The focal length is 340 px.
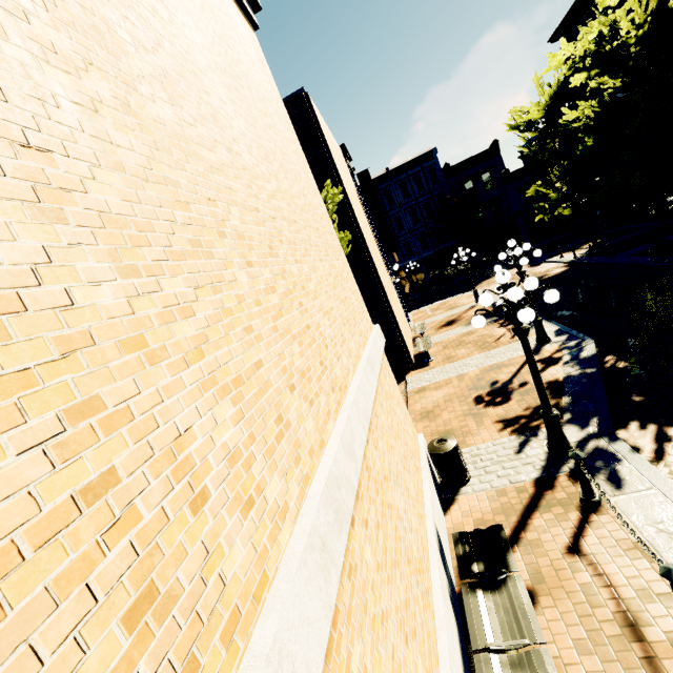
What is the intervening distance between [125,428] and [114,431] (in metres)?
0.04

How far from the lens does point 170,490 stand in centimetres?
121

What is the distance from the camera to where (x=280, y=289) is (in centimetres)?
287

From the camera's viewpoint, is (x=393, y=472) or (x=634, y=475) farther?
(x=634, y=475)

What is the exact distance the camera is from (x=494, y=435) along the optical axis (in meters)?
7.80

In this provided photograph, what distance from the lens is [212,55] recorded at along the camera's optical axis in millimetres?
3418

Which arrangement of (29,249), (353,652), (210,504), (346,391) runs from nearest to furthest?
(29,249)
(210,504)
(353,652)
(346,391)

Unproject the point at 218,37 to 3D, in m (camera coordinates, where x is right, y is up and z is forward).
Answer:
(-1.35, 3.40, 3.83)

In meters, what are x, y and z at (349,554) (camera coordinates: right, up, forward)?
(0.09, -1.51, 2.33)

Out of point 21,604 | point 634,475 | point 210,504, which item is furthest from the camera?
point 634,475

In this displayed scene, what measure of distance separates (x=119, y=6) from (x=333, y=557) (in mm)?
3517

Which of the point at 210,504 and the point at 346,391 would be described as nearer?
the point at 210,504

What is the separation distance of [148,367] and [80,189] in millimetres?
737

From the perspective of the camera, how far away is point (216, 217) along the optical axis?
2256mm

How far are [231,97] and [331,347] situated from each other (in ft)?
9.26

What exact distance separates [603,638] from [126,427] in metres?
5.34

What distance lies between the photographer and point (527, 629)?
11.5 feet

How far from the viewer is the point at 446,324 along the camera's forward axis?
19.5 meters

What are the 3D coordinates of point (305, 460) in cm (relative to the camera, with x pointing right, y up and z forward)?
(-20, -82, 222)

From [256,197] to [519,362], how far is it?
1052 cm

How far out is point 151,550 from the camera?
107 centimetres

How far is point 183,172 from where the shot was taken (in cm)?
206

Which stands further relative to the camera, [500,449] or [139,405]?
[500,449]
